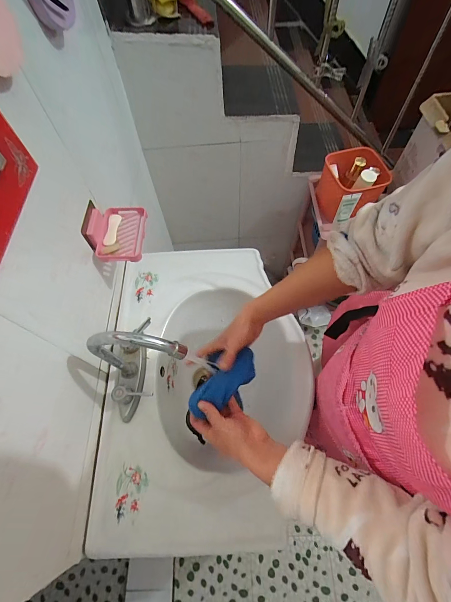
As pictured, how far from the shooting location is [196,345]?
2.464 ft

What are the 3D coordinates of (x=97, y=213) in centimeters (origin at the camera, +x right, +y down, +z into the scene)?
(-25.2, -17.2, 55.6)

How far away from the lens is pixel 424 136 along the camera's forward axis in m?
0.76

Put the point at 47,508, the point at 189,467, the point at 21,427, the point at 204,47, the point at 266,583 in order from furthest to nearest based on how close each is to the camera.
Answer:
the point at 266,583 → the point at 204,47 → the point at 189,467 → the point at 47,508 → the point at 21,427

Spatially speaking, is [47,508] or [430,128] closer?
[47,508]

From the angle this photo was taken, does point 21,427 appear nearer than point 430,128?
Yes

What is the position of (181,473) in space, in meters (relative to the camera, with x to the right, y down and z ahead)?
(-0.080, 0.317, 0.520)

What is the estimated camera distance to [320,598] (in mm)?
1050

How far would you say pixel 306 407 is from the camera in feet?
1.99

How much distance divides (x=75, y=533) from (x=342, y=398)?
470 millimetres

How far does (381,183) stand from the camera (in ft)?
2.61

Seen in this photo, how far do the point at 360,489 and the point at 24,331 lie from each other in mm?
453

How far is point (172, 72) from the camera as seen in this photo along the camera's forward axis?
0.69 metres

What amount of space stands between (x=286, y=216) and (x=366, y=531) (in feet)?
3.53

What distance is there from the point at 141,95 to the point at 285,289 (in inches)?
25.02

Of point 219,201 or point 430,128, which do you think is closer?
point 430,128

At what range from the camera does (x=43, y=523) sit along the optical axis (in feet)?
1.28

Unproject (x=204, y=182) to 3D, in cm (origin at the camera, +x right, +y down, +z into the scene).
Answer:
(-7.7, -42.5, 101.0)

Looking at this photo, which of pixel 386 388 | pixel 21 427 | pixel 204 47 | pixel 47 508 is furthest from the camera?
pixel 204 47

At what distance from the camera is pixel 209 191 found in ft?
3.45

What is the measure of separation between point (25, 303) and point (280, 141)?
85.6cm

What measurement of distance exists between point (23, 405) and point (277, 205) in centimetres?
103.7

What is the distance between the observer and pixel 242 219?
3.909 ft
